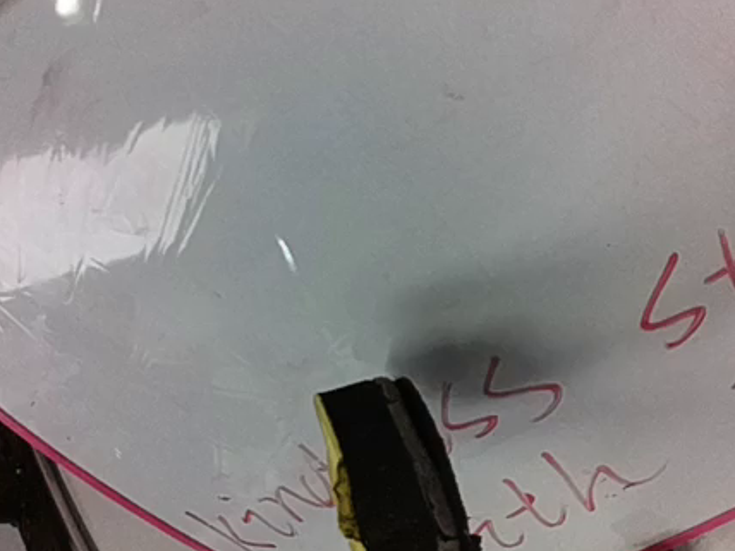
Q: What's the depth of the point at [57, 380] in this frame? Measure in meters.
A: 0.162 meters.
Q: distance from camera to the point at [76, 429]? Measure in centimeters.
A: 17.4 centimeters.
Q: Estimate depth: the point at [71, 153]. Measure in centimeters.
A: 12.4 centimeters.
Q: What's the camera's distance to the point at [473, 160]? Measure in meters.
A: 0.115 meters.
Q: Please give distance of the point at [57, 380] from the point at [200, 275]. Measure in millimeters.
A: 68 millimeters.
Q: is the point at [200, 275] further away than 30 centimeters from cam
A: Nope.
